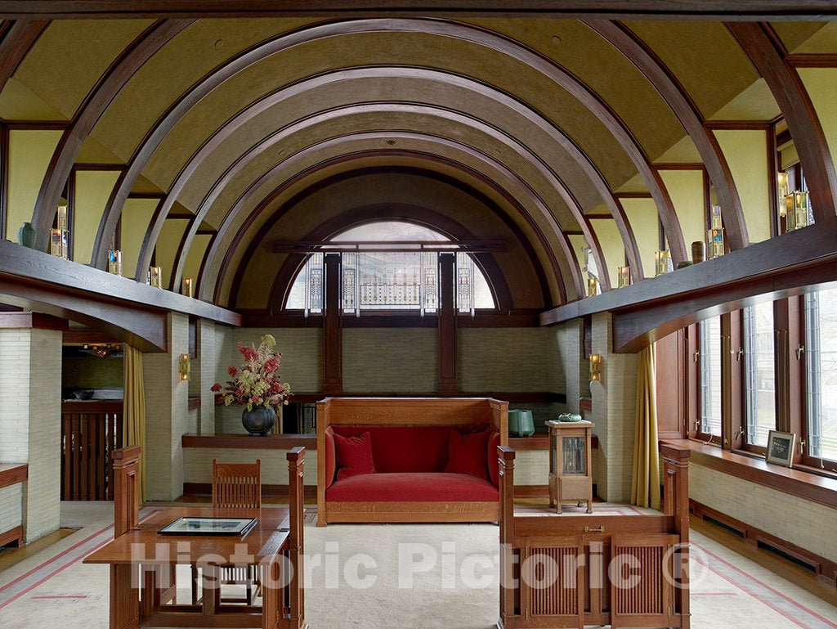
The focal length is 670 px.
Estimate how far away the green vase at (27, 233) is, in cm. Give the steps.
Opposite edges: (26, 222), (26, 247)
True size ≈ 20.6 cm
Size in pixels = 247 − 222 = 25 px
Distance from the camera = focal length × true size ÷ size in pixels = 670 × 20.6 ÷ 25 = 552.1 cm
